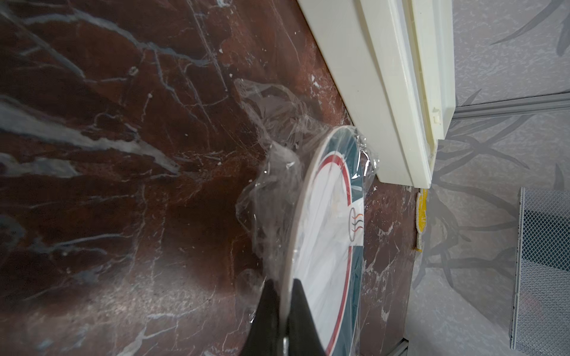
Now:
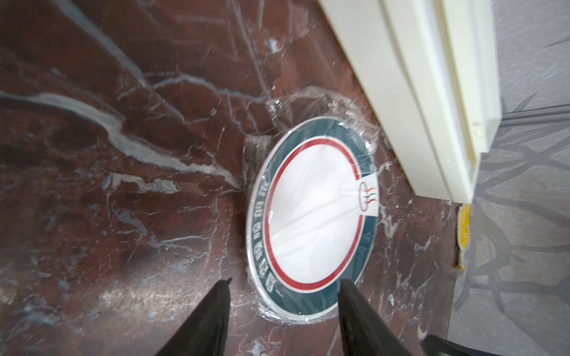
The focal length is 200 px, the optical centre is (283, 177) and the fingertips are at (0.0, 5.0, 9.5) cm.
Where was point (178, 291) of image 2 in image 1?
[88, 308]
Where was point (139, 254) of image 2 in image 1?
[15, 264]
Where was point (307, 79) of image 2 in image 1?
[264, 46]
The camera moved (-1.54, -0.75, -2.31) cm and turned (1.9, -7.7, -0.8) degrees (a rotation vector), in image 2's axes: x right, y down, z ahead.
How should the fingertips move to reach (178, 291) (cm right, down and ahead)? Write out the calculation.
Same point in image 1: (88, 308)
Lens distortion: small
Without the rotation = (88, 308) rotated by (-1.9, 7.7, 0.8) degrees = (130, 300)
Disparity in x = 130 - 178 = -48 px
Pixels from centre = 130 - 283 = -153 px
Depth = (focal length · move right - pixels from centre · move ahead) / disparity = (200 · (-1.54) - (-153) · (-2.31)) / (-48) = (-308 - 353.43) / (-48) = -661.43 / (-48) = 13.8 cm
Right of the camera ≈ -7.3 cm
Down from the camera ≈ 7.4 cm
From the fingertips = (right, down, depth) - fingertips = (-7.3, 7.4, 13.8) - (0.0, 5.0, 9.5) = (-7.3, 2.4, 4.3) cm
Would closing now pinch that exact spot? no
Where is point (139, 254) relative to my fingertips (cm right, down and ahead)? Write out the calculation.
Same point in image 1: (15, 264)
Lens distortion: small
Without the rotation = (15, 264) rotated by (-1.9, 7.7, 0.8) degrees = (75, 255)
Disparity in x = 75 - 139 = -64 px
Pixels from centre = 75 - 283 = -208 px
Depth = (focal length · move right - pixels from centre · move ahead) / disparity = (200 · (-1.54) - (-208) · (-2.31)) / (-64) = (-308 - 480.48) / (-64) = -788.48 / (-64) = 12.3 cm
Right of the camera ≈ -8.9 cm
Down from the camera ≈ 4.5 cm
From the fingertips = (right, down, depth) - fingertips = (-8.9, 4.5, 12.3) - (0.0, 5.0, 9.5) = (-8.9, -0.5, 2.8) cm
Would closing now pinch that exact spot? no
